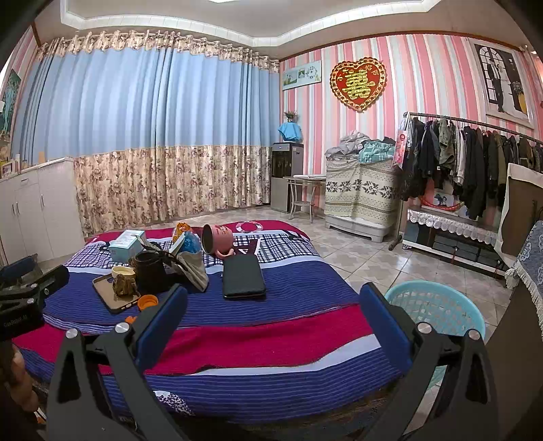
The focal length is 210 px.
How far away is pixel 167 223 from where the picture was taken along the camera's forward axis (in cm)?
238.1

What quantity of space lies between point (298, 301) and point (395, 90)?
2605 millimetres

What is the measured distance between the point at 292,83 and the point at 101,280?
3.485 meters

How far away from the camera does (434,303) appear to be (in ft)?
1.192

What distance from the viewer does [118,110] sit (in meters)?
1.631

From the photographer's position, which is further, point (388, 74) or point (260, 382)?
point (388, 74)

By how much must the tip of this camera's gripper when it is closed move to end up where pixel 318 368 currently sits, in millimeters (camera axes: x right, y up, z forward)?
(59, -152, 90)

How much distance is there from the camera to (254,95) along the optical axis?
107.23 inches

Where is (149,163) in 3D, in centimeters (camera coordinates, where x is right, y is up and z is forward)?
(-145.9, 71.0, 209.3)

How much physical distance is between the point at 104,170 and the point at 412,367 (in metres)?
2.648

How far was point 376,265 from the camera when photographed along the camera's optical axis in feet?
4.902

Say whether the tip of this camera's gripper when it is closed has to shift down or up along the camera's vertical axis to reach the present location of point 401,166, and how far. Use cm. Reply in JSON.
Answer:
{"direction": "up", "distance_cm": 54.8}

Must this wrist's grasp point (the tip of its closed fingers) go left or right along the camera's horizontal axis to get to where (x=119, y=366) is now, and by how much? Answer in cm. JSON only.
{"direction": "left", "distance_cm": 5.0}

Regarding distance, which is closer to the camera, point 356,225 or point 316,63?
point 356,225

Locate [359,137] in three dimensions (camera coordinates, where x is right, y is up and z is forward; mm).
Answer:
(959, 942, 2030)

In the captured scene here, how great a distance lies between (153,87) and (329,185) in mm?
2438

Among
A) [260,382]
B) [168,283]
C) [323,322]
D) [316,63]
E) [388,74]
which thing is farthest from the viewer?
[316,63]

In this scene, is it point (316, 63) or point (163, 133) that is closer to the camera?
point (163, 133)

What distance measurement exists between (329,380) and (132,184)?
257.2 centimetres

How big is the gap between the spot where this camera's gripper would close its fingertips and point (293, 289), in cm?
28.2

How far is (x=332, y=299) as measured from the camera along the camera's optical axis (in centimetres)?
35.7

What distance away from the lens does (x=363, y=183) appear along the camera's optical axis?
1.931 m

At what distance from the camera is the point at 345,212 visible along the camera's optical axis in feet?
6.976

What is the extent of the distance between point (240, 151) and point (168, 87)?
1.382m

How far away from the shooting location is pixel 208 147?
2.558 m

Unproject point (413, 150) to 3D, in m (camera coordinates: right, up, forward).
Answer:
(1.225, 0.629, 1.442)

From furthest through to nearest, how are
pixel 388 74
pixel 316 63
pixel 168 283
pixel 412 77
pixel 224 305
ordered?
pixel 316 63 → pixel 388 74 → pixel 412 77 → pixel 168 283 → pixel 224 305
